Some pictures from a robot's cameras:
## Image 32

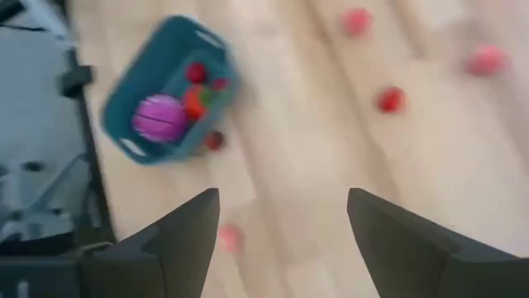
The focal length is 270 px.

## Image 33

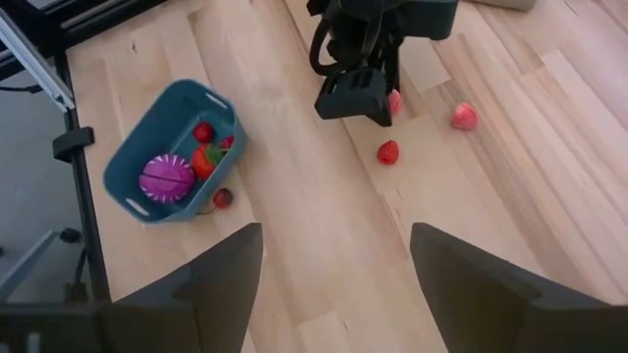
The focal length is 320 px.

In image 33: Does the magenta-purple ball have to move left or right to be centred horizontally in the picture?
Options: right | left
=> right
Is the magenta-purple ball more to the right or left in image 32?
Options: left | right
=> left
